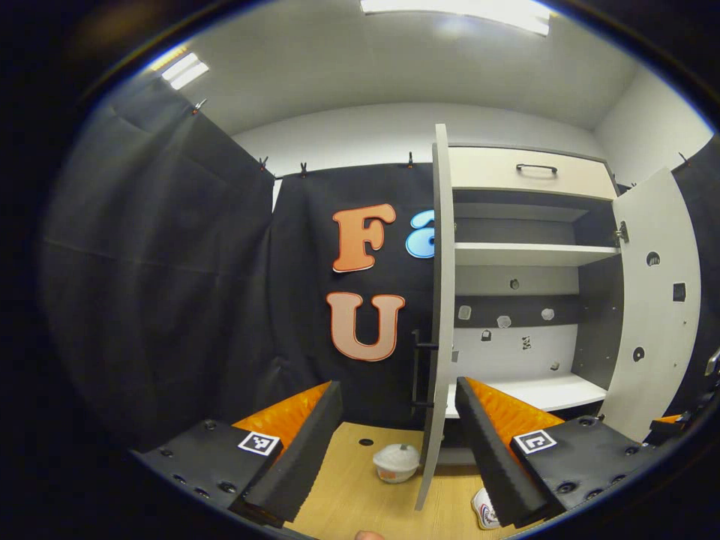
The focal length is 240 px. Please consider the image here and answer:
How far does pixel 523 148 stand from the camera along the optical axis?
0.454m

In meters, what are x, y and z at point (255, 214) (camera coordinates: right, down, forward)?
(-0.487, -0.283, 1.005)

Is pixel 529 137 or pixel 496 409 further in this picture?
pixel 529 137

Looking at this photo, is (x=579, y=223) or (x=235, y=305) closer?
(x=579, y=223)

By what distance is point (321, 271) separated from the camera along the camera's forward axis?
3.399 feet

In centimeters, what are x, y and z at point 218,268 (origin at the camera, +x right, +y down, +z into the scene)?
(-52.2, -0.6, 77.4)

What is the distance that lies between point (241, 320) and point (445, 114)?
217.0cm

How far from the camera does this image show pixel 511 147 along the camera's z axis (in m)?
0.462

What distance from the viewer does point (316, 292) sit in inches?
40.97

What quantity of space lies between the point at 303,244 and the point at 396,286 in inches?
18.53

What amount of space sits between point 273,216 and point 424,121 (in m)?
1.477

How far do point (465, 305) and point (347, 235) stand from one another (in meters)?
0.594

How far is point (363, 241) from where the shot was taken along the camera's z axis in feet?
3.285

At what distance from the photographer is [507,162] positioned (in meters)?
0.460

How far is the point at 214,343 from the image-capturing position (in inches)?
27.37

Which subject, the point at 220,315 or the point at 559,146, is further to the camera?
the point at 559,146

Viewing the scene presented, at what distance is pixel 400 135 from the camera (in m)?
1.576
